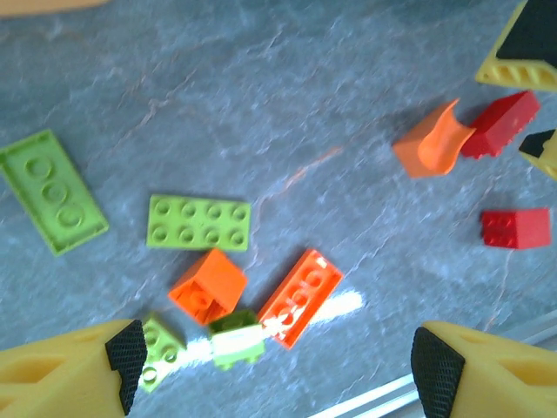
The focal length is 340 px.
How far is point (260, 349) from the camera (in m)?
0.209
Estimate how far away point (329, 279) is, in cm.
24.5
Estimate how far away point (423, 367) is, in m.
0.088
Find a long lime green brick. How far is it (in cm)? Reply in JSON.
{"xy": [47, 185], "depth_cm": 19.0}
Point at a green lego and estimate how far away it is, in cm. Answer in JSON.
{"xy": [237, 334], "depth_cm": 20.3}
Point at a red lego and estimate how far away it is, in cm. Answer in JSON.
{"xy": [509, 113], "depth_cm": 27.0}
